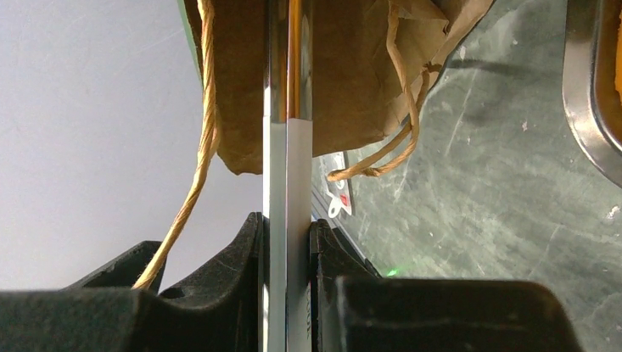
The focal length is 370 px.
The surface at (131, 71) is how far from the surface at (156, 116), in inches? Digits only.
2.7
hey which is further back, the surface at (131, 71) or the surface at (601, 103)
surface at (131, 71)
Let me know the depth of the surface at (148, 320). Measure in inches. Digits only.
1.4
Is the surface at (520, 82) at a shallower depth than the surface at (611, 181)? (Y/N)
N
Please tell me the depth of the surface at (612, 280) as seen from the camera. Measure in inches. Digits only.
5.6
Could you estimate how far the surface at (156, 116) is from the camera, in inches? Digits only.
20.6
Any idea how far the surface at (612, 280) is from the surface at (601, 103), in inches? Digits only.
2.9
